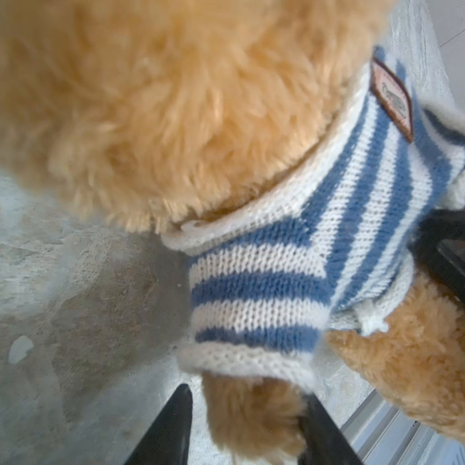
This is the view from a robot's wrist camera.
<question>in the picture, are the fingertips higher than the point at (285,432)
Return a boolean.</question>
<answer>True</answer>
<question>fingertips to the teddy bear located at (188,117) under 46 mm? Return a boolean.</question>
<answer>False</answer>
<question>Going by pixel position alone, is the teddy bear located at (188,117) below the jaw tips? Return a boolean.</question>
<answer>False</answer>
